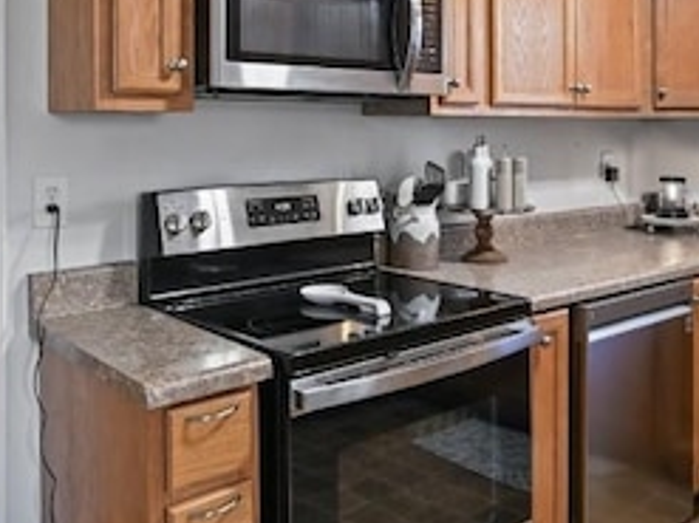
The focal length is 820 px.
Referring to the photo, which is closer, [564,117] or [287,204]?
[287,204]

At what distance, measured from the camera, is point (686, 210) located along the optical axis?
3.56 m

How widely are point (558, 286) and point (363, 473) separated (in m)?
0.85

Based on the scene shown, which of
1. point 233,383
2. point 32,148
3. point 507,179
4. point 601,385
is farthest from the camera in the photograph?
point 507,179

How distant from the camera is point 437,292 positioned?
7.71ft

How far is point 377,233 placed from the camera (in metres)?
2.66

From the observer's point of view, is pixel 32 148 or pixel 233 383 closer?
pixel 233 383

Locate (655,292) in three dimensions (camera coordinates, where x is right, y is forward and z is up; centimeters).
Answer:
(96, 261, -8)

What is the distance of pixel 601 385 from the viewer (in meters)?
2.47

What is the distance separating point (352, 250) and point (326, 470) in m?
0.90

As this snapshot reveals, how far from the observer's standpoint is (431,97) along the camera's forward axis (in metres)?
2.49

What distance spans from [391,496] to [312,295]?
0.54m

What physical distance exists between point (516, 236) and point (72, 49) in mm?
1934

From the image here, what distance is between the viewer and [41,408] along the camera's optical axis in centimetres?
218

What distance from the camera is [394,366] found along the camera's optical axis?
189cm

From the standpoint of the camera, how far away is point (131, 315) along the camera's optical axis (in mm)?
2135

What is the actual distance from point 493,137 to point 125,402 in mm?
2019

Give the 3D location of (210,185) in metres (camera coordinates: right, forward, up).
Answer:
(-0.40, 2.38, 0.23)

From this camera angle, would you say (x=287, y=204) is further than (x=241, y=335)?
Yes

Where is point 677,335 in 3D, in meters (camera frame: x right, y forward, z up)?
(1.07, 2.73, -0.22)

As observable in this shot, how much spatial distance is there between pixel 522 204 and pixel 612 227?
0.88 meters

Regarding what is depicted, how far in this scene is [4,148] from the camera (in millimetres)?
2048

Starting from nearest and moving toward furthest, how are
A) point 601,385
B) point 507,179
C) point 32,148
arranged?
point 32,148 → point 601,385 → point 507,179
